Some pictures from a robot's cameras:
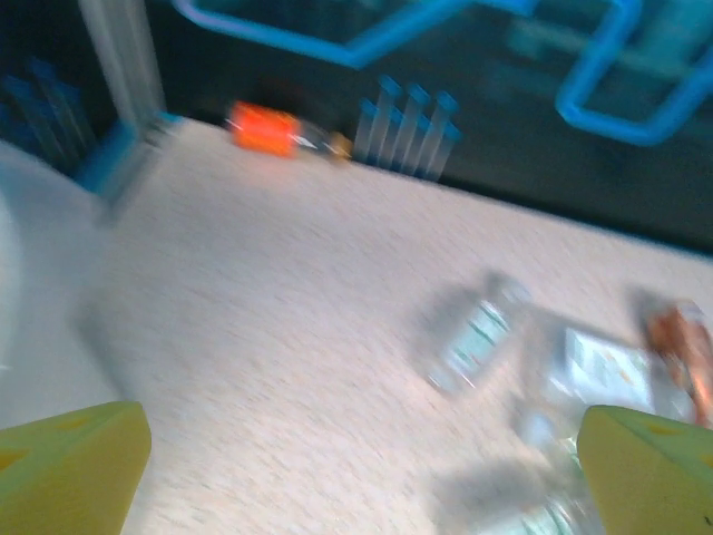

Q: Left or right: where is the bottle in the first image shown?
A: Right
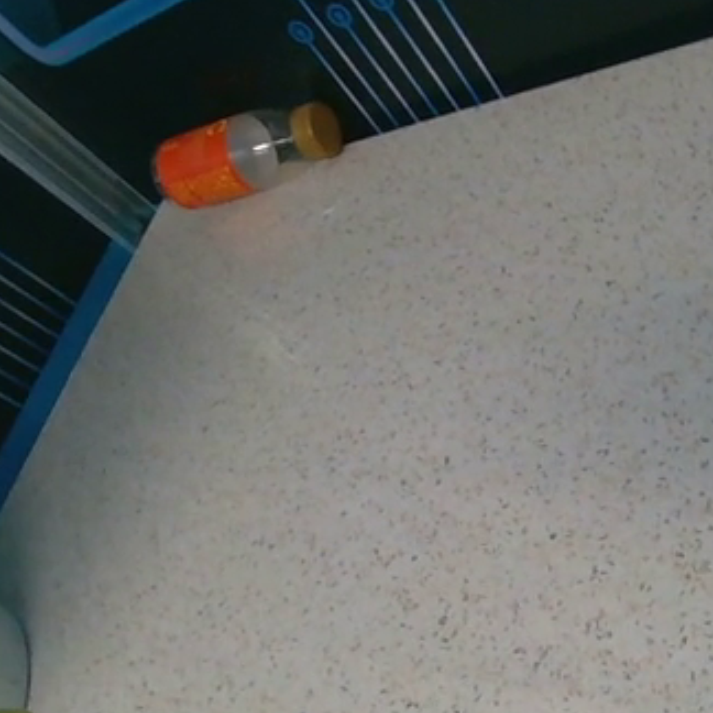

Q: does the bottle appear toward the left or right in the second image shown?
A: Left
